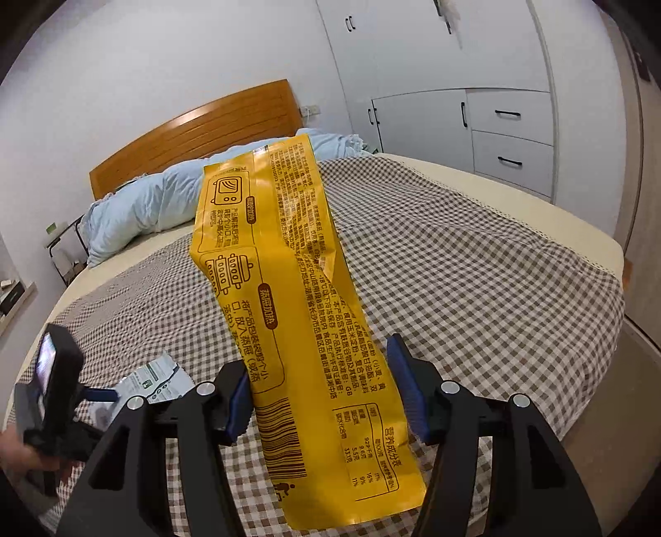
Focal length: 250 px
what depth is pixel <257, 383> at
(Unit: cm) About 8.9 cm.
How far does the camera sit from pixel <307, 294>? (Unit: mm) About 103 mm.
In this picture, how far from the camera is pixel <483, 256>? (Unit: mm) About 302 mm.
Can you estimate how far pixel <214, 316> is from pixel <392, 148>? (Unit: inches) About 64.2 in.
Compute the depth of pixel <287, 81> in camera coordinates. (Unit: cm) About 152.4 cm.
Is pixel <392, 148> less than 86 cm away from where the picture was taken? No.
